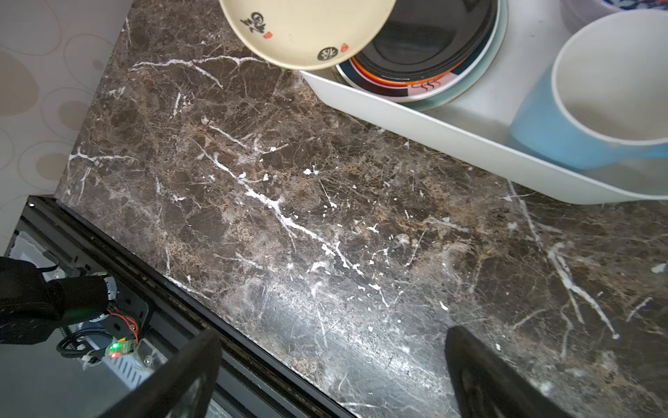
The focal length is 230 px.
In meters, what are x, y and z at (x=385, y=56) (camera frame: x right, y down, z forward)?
(0.056, -0.155, 0.258)

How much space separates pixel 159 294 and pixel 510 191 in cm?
48.8

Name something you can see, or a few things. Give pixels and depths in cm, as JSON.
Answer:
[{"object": "black plate", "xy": [423, 36], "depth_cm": 25.6}, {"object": "cream plate", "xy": [307, 29], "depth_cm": 20.1}, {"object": "blue mug", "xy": [596, 98], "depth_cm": 18.4}, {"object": "white plastic bin", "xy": [433, 133], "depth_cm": 22.0}, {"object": "black rail", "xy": [126, 260], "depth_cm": 38.7}]

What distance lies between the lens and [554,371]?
0.707 feet

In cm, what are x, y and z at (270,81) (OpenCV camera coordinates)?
(-9.6, -17.4, 34.9)

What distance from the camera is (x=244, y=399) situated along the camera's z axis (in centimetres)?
29.4

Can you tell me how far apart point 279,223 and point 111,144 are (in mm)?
382

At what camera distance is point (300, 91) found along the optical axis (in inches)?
13.05

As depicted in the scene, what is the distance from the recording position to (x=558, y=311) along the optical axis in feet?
0.722

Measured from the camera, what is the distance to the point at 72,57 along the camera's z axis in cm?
46.9

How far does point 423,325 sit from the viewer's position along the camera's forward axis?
250 mm

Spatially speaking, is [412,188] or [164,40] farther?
[164,40]

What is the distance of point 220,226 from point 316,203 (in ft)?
0.494

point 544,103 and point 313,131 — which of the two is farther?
point 313,131

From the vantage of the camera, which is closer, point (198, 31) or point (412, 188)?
point (412, 188)

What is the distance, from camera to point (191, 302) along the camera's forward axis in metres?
0.340

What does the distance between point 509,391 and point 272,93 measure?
373 millimetres

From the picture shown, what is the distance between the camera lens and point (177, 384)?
0.230ft
